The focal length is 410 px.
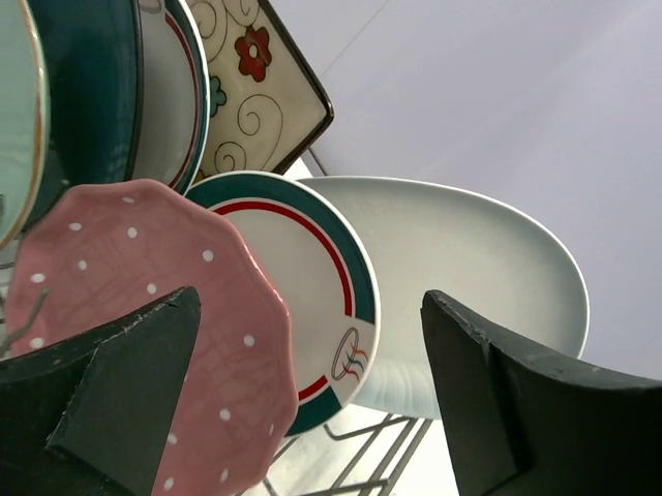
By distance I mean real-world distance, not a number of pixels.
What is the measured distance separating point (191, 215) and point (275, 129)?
0.120 m

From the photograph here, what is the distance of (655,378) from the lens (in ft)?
1.808

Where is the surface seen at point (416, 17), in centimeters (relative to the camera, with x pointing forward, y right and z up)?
(59.8, 13.8, 35.0)

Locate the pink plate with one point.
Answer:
[136, 301]

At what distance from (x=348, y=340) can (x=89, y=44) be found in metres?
0.240

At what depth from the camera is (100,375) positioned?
8.7cm

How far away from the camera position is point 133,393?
101 millimetres

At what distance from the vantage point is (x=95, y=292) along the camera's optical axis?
0.238m

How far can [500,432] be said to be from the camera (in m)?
0.082

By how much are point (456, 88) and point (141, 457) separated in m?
0.621

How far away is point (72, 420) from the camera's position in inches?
3.05

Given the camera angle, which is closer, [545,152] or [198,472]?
[198,472]

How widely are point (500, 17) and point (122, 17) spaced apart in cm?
51.2

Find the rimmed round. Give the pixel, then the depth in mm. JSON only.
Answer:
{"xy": [301, 279], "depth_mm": 300}

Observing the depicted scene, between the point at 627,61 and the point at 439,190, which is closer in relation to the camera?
the point at 439,190

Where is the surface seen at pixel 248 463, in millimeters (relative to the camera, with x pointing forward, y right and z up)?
(217, -40, -114)

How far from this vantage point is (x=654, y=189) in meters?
0.504

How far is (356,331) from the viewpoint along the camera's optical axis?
28.0 centimetres

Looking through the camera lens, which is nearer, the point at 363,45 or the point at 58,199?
the point at 58,199
